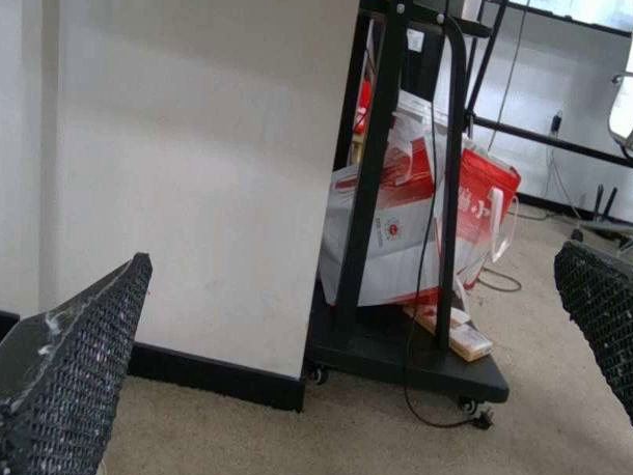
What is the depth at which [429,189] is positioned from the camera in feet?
3.261

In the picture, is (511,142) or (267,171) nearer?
(267,171)

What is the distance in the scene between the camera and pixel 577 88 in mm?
2761

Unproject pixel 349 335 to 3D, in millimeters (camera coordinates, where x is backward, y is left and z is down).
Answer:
(-979, -63, 142)

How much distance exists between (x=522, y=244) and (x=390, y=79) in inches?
60.43

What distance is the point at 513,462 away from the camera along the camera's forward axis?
95.5 cm

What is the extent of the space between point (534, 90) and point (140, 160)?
8.331 feet

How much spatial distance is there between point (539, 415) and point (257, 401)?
62.6 cm

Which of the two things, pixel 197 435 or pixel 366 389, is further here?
pixel 366 389

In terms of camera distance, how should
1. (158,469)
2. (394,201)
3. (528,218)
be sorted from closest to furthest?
(158,469), (394,201), (528,218)

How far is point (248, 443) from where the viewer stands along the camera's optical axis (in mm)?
825

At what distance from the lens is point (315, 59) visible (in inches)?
29.92

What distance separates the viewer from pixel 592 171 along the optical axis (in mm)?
2851

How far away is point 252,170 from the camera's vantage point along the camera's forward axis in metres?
0.797

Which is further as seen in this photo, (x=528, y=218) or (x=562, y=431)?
(x=528, y=218)

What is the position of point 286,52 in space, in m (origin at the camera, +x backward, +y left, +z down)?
(-0.755, 0.044, -0.209)

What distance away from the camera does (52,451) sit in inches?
3.34

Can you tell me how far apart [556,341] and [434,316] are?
1.908 ft

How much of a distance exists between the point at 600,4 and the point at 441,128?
5.849ft

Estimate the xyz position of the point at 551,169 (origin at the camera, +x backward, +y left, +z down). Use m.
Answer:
(-2.855, -1.330, -0.288)

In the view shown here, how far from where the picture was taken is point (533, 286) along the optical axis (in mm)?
1771

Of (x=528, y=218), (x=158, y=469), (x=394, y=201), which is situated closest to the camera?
(x=158, y=469)

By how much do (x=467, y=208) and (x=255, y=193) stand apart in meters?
0.555
